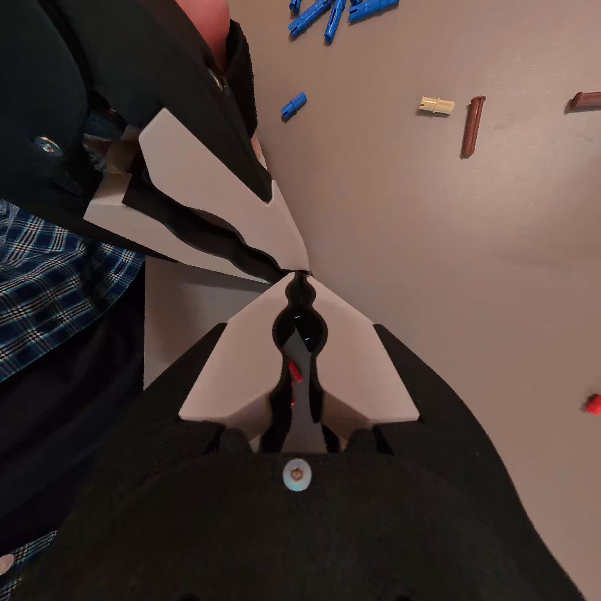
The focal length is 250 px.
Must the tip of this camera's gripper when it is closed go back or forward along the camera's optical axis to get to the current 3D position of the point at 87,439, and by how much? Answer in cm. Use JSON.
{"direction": "forward", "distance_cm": 5.6}

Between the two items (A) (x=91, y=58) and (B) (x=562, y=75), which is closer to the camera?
(A) (x=91, y=58)

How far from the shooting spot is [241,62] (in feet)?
0.283

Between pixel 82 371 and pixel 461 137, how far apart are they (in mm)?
300

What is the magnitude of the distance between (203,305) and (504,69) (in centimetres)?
21.8

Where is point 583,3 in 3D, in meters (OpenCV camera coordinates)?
(0.117, -0.123, 0.105)

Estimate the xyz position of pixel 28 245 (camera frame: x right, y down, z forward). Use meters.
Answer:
(-0.231, -0.046, 0.214)

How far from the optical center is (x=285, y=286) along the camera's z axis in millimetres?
118

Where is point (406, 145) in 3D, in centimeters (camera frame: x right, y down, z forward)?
(5.6, -8.2, 13.4)

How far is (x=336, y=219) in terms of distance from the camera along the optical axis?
6.03 inches

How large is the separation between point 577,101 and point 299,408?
0.715 feet

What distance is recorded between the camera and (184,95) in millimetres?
63

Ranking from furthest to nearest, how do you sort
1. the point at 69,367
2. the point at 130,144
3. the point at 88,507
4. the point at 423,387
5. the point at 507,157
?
the point at 69,367 > the point at 507,157 > the point at 130,144 > the point at 423,387 > the point at 88,507

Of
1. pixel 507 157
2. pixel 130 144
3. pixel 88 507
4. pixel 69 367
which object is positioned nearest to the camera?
pixel 88 507

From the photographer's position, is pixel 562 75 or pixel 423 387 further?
pixel 562 75

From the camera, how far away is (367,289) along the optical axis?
15.5cm

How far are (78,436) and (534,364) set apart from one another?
32.1 centimetres

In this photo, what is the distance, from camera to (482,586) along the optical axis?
3.7cm

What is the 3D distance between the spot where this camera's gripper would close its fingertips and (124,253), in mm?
203

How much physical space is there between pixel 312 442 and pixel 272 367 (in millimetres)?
141

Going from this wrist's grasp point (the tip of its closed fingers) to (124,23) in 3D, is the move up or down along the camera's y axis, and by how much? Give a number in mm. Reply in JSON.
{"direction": "up", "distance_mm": 42}

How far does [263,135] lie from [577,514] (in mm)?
286

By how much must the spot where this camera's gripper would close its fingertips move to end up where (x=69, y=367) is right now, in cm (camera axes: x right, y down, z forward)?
(-18.2, 6.7, 4.6)

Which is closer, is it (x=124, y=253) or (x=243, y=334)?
(x=243, y=334)

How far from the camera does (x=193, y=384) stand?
0.234 ft

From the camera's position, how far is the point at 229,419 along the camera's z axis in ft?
0.207

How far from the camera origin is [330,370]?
76 millimetres
